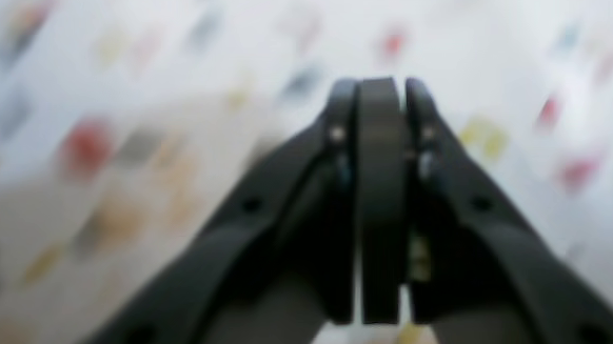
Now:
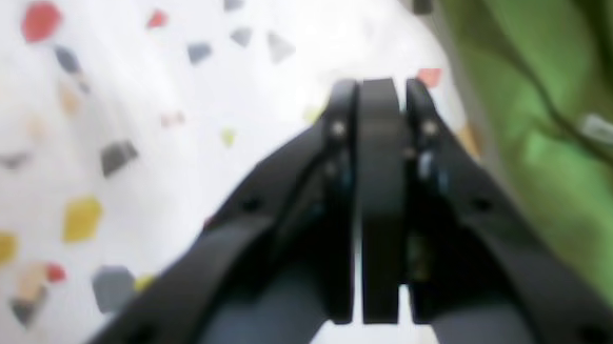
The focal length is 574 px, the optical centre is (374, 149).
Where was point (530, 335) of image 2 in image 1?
on the gripper
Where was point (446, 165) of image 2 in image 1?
on the gripper
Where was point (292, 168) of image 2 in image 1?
on the gripper
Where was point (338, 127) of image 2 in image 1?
on the gripper
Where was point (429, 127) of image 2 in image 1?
on the gripper
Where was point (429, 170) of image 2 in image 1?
on the gripper
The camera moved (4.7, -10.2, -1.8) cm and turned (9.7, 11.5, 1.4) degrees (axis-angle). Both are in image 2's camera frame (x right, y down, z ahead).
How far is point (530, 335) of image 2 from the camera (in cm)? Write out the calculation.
Same point in image 1: it moves with the camera, so can't triangulate
Depth: about 6.6 cm
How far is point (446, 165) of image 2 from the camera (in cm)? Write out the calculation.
Same point in image 1: it moves with the camera, so can't triangulate
Depth: about 9.7 cm
